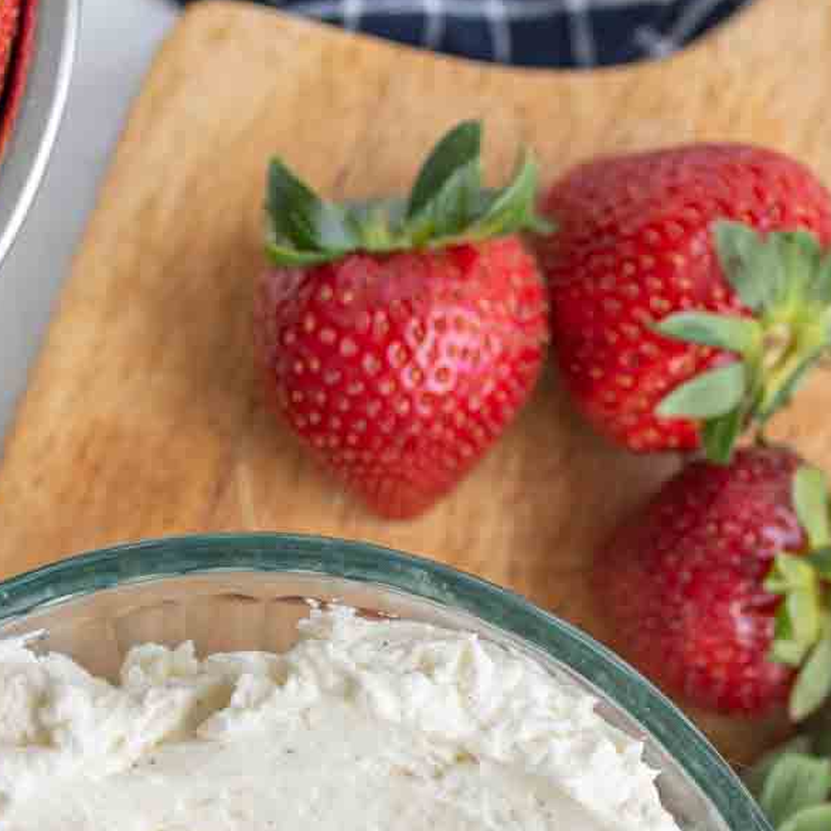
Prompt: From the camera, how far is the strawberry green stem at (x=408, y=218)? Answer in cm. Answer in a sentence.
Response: Looking through the camera, the strawberry green stem at (x=408, y=218) is about 48.5 centimeters away.

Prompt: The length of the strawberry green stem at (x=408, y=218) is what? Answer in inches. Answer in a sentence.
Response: The true length of the strawberry green stem at (x=408, y=218), not its pixel size, is 1.6 inches.

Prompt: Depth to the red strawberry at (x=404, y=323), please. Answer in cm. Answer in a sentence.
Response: From the viewpoint of this photo, the red strawberry at (x=404, y=323) is 47.9 centimeters away.

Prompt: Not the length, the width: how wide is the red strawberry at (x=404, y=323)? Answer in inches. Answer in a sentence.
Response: The width across the red strawberry at (x=404, y=323) works out to 1.7 inches.

